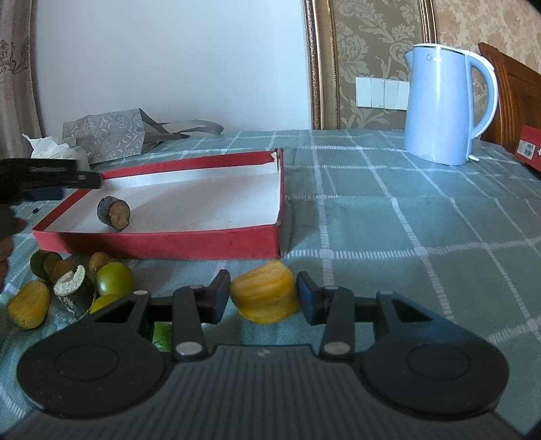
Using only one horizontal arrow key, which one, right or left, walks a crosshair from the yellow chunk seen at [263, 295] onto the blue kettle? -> right
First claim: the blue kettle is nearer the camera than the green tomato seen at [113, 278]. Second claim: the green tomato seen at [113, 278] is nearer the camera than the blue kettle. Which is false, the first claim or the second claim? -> the first claim
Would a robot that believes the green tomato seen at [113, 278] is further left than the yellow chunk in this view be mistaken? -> no
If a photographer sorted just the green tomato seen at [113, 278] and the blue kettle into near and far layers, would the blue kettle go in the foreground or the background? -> the background
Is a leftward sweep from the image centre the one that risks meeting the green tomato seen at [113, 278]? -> yes
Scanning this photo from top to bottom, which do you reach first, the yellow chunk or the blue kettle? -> the blue kettle
